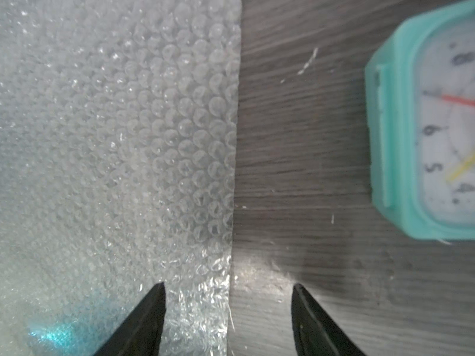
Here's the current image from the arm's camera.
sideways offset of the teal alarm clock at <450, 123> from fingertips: 2.5 inches right.
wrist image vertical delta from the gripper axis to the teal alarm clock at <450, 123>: 3.0 inches up.
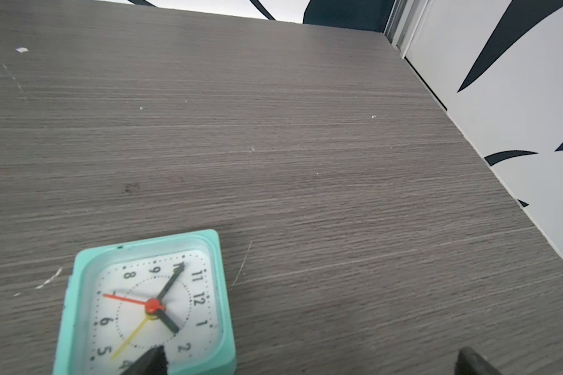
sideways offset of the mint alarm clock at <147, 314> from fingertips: 2.8 inches left.
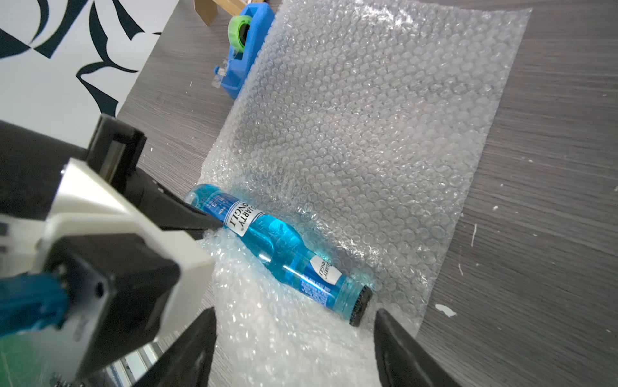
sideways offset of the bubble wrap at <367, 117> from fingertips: 2.7 inches right.
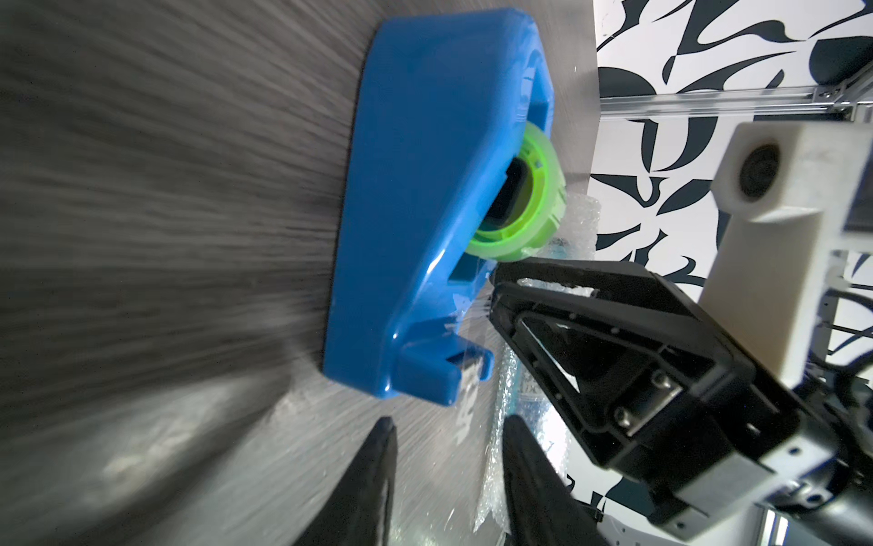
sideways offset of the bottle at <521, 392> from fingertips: 3.0 inches right.
